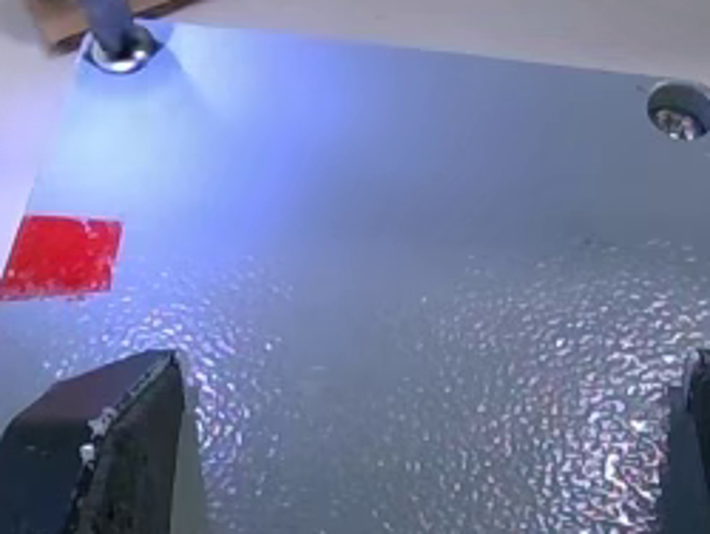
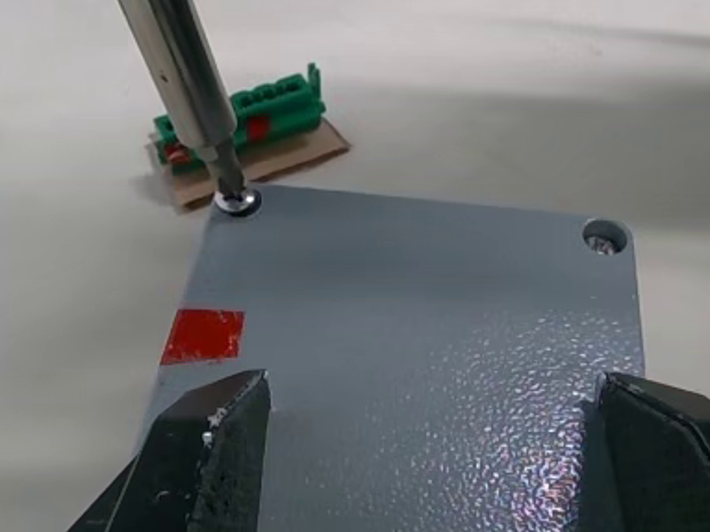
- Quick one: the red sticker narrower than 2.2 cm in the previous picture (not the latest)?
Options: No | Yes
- Yes
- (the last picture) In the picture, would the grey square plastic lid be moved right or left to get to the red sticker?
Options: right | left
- left
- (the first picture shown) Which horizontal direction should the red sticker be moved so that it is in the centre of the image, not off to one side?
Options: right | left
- right
